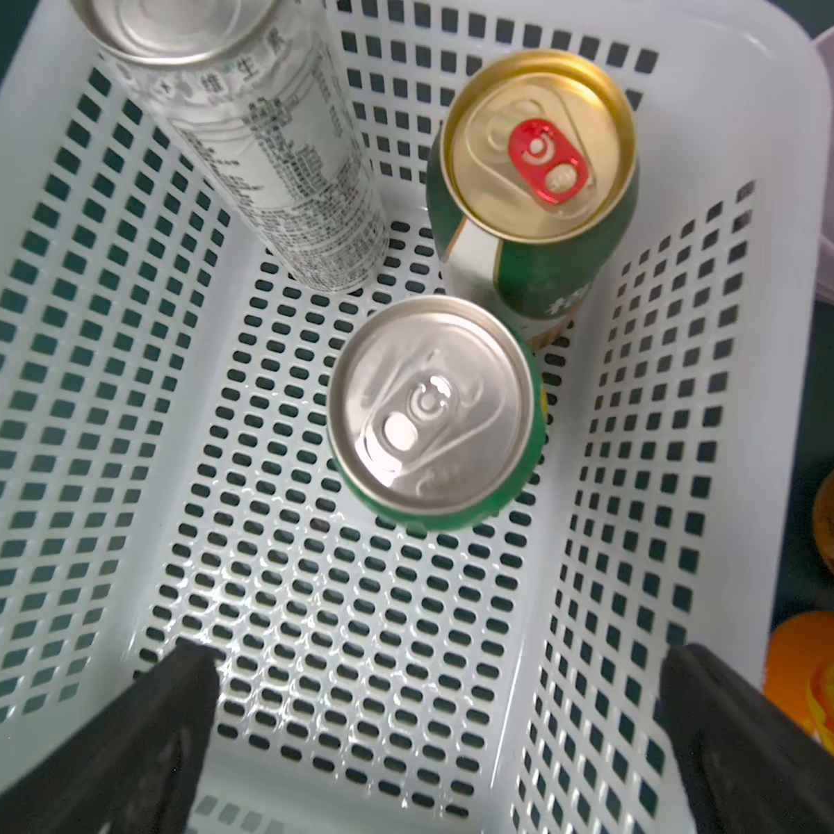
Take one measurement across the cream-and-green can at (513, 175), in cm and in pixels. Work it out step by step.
Actual size ≈ 6.1 cm
Edges: (441, 130), (619, 242)
Apparent size = sqrt((619 - 441)^2 + (242 - 130)^2) = 210 px
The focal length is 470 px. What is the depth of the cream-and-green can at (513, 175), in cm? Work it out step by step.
Depth = focal length * actual size / apparent size = 470 * 6.1 / 210 = 13.7 cm
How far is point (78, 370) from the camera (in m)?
0.189
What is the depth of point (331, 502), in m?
0.243
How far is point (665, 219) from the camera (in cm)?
20.5
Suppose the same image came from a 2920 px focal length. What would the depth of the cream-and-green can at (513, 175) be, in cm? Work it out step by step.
Depth = focal length * actual size / apparent size = 2920 * 6.1 / 210 = 84.8 cm
